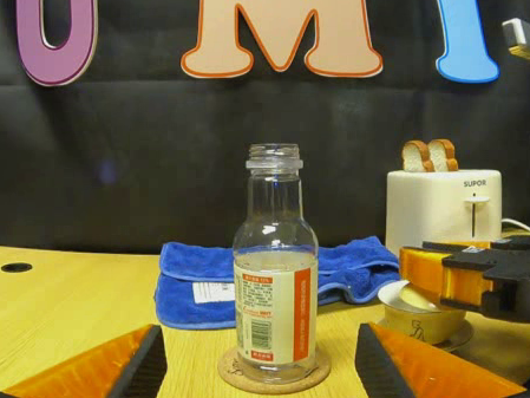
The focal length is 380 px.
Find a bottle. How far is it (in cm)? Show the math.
Position in the image: (275, 249)
Endpoints: (234, 263), (318, 263)
Span in the image = 318 - 234 = 84 px
Actual span ~ 5.9 cm
Distance = focal length * actual span / span in the image = 380 * 5.9 / 84 = 26.7 cm
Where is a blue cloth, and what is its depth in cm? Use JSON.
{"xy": [359, 263], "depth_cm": 46.3}
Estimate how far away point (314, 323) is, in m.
0.27
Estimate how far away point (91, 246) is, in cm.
64.7
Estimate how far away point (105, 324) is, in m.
0.37
